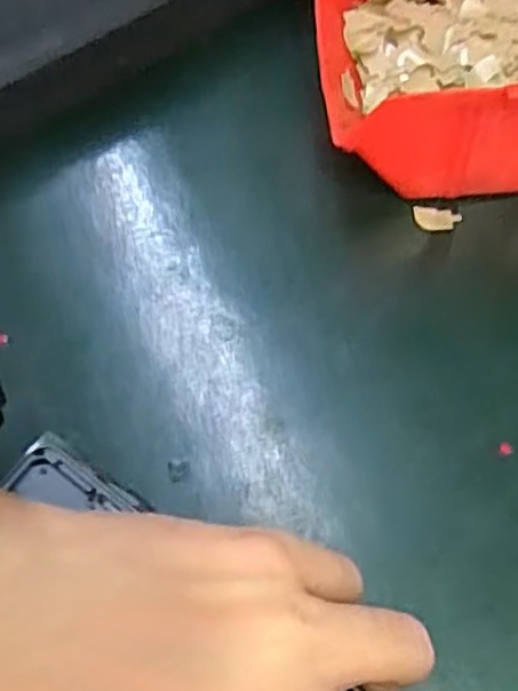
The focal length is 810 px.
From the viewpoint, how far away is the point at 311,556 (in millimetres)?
211

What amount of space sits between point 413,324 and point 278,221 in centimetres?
7.4

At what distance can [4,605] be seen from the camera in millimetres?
179

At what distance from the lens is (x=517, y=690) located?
0.839ft

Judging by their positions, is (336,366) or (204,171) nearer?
(336,366)

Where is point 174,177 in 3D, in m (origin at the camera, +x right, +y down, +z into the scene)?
(-0.037, -0.073, 0.356)

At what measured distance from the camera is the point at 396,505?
285mm

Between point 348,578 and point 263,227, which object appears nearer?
point 348,578

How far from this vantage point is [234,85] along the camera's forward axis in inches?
14.92

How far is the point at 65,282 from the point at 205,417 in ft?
0.273

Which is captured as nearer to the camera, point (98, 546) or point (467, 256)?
point (98, 546)

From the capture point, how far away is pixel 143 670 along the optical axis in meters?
0.176

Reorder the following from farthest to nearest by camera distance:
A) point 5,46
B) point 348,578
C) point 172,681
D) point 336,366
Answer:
point 5,46
point 336,366
point 348,578
point 172,681

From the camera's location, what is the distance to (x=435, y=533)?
0.919 ft

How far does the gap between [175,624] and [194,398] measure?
0.133 m

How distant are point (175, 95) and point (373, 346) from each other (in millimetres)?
154

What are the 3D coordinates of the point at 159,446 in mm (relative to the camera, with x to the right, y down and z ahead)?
(-37, 38, 302)

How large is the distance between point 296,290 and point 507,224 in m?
0.093

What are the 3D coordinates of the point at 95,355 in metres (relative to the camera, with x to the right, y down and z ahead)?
(-0.064, 0.004, 0.320)

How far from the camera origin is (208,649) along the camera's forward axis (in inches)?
7.10

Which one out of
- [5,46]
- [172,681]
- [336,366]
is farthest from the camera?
[5,46]

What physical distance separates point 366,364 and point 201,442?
2.79 inches

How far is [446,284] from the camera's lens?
1.083ft
